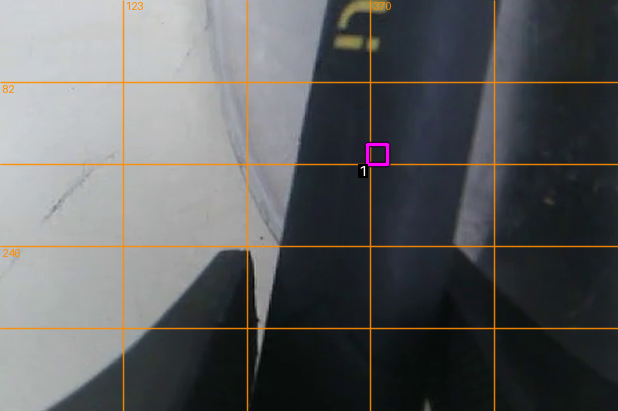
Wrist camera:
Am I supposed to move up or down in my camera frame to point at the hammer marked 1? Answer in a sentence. From the wrist cam's viewpoint, getting the tool on the hammer marked 1 means going up.
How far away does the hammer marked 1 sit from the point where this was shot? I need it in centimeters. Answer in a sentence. As far as I can tell, the hammer marked 1 is 9.1 cm from the camera.
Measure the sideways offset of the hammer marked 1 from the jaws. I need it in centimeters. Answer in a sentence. I need to move sideways to line up with the hammer marked 1, and the move is 0.5 cm right.
